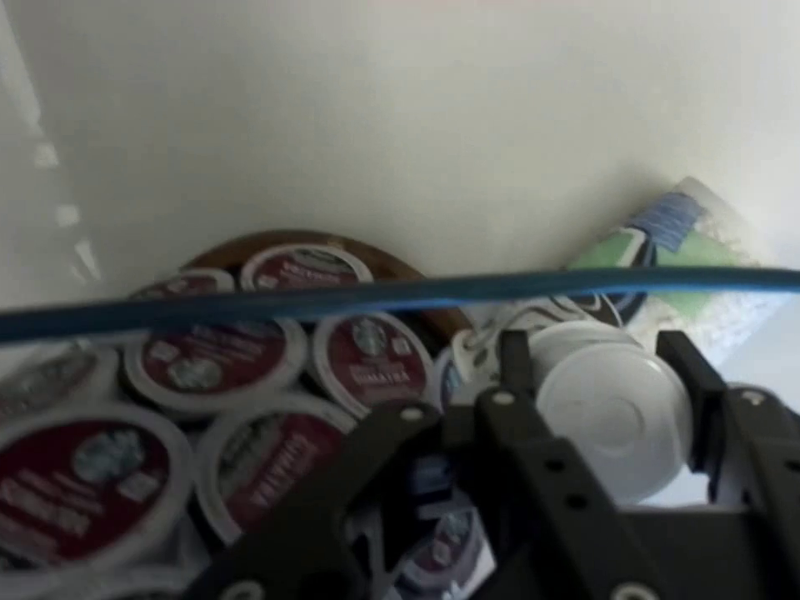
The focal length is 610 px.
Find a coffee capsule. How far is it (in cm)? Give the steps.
Position in the image: (616, 417)
Edges: (546, 327), (678, 473)
Size in the image = √((678 − 546)² + (473 − 327)²) = 197 px
True size ≈ 4.8 cm
Distance = focal length × true size ÷ size in the image = 610 × 4.8 ÷ 197 = 14.9 cm
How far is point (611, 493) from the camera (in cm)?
14.0
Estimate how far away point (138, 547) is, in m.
0.135
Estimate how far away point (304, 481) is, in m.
0.100
